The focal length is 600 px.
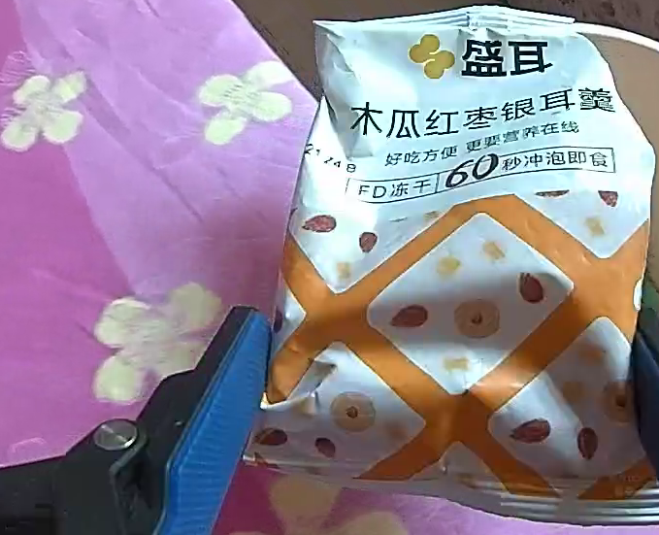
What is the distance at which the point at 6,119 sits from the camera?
0.686 feet

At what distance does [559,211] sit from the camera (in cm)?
10.7

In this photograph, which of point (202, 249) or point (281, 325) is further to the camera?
point (202, 249)

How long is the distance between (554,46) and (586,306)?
0.077m

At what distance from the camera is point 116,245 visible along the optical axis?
0.186 m

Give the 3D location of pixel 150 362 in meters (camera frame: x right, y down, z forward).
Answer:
(-0.053, 0.029, 0.170)

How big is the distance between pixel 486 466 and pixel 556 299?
3.4 centimetres

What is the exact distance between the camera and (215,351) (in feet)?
0.352

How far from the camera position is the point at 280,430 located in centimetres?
11.5

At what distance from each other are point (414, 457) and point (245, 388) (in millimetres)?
33

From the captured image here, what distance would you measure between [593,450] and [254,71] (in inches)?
6.95

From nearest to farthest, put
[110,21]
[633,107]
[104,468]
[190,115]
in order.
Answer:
[104,468], [190,115], [110,21], [633,107]

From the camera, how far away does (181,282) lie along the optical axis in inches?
7.11

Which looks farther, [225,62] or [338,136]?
[225,62]

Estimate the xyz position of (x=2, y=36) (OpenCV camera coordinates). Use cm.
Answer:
(-15.6, -9.6, 23.0)

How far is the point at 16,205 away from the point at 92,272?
0.044 m

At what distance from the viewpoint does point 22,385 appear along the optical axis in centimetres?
16.7

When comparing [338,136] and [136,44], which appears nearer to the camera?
[338,136]

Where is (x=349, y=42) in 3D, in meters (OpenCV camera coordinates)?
(0.004, -0.059, 0.149)

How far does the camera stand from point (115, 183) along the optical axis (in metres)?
0.196

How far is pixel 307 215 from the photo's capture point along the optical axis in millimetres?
129

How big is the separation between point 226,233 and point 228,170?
0.93 inches

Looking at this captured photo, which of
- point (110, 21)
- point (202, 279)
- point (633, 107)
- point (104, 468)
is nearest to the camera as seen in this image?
point (104, 468)
